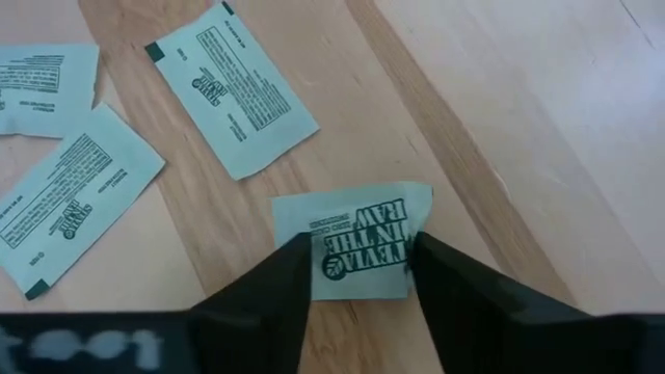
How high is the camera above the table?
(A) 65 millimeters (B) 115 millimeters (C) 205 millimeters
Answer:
B
